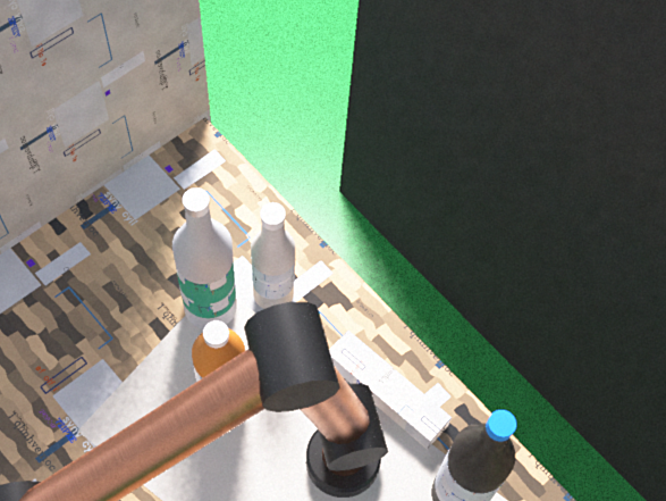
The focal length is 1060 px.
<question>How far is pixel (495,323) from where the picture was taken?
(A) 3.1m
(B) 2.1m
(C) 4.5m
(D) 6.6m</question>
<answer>(B) 2.1m</answer>
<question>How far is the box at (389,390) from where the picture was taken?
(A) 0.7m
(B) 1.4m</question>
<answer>(B) 1.4m</answer>
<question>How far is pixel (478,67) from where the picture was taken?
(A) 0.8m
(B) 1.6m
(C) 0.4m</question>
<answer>(B) 1.6m</answer>
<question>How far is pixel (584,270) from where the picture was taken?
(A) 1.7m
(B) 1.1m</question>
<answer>(A) 1.7m</answer>
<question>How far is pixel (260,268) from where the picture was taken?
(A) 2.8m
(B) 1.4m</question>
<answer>(B) 1.4m</answer>
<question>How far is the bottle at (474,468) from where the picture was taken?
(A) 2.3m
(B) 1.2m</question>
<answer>(B) 1.2m</answer>
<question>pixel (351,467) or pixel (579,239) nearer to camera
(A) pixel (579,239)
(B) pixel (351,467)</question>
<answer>(B) pixel (351,467)</answer>
